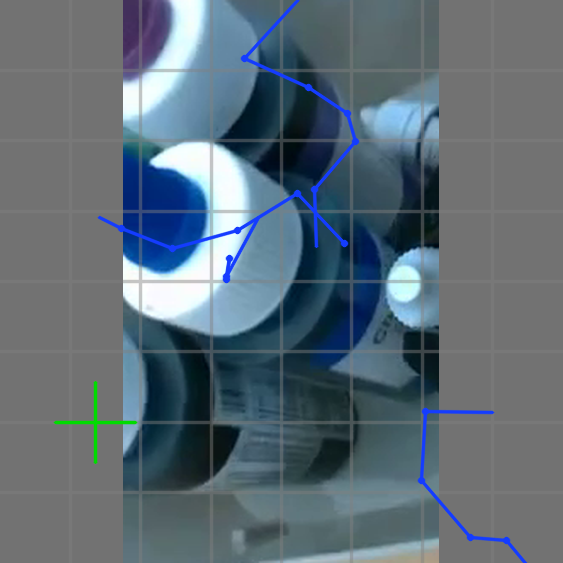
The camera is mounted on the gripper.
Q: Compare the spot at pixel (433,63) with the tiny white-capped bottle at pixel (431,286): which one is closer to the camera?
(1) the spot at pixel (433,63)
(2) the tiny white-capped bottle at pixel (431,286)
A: (2) the tiny white-capped bottle at pixel (431,286)
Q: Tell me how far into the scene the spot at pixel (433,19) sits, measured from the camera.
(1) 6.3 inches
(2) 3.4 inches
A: (1) 6.3 inches
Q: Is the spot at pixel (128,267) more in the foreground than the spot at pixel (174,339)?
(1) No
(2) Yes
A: (2) Yes
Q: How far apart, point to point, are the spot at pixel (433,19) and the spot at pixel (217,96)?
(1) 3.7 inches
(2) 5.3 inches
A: (1) 3.7 inches
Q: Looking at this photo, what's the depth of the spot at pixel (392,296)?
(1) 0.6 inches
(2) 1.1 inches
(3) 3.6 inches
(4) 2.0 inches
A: (3) 3.6 inches
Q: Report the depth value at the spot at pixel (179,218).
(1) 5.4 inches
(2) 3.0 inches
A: (2) 3.0 inches
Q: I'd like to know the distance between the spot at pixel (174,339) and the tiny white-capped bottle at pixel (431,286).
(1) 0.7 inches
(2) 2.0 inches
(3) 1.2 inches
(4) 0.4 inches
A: (2) 2.0 inches
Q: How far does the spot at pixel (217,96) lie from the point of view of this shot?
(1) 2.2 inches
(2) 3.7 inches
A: (2) 3.7 inches
